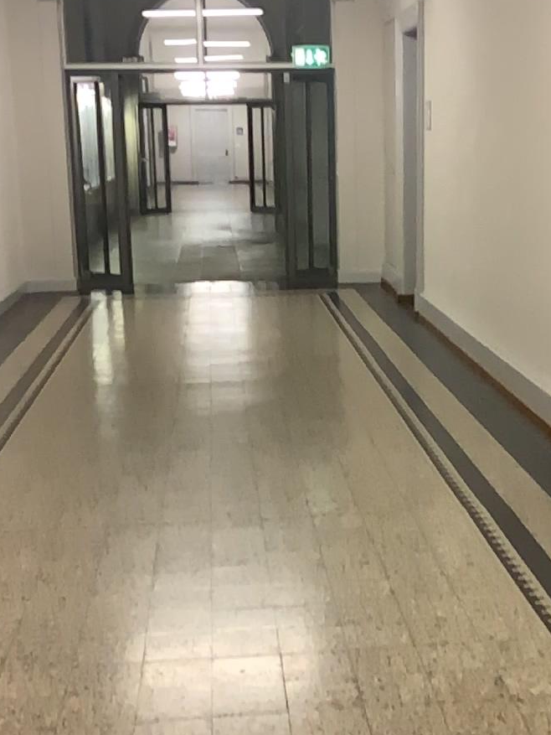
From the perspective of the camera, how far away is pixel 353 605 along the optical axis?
4.21 m

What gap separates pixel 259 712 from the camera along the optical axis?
11.4 feet

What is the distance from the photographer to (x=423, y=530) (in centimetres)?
492

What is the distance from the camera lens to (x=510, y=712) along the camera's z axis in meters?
3.41

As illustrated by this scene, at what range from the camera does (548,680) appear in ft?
11.8
